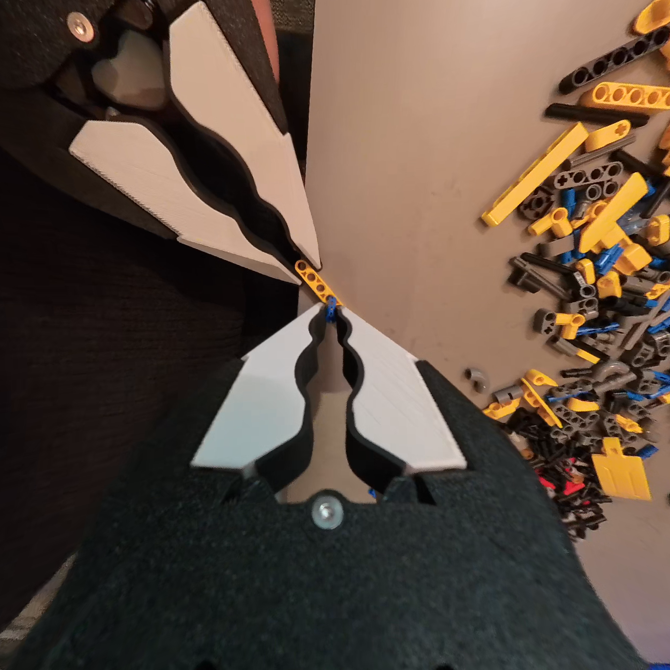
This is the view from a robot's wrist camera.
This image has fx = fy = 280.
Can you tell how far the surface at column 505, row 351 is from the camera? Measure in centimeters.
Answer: 18.1 centimeters
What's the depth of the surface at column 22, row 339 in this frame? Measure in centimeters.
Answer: 11.2 centimeters
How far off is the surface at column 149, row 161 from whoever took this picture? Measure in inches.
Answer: 4.0 inches
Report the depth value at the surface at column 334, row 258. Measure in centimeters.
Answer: 16.2 centimeters
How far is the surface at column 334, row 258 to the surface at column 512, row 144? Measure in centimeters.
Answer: 10.5 centimeters
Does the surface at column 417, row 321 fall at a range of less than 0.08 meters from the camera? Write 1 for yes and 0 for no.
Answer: 0
